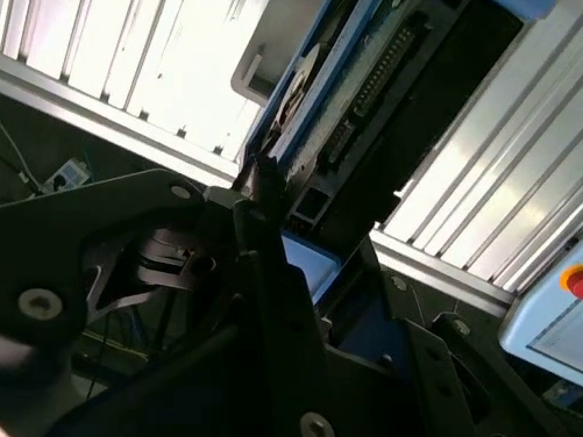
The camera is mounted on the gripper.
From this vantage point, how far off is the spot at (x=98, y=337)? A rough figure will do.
Estimated at 1600 mm.
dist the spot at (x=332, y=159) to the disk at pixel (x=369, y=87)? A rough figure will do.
I'd say 19 mm.
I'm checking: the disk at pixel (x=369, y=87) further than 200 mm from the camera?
no
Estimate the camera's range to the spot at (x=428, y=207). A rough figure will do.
It's roughly 512 mm from the lens.
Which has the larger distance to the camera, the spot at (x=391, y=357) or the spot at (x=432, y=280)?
I think the spot at (x=432, y=280).
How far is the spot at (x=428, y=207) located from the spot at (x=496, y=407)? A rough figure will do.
I get 429 mm.
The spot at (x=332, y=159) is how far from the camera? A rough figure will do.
Maybe 114 mm.
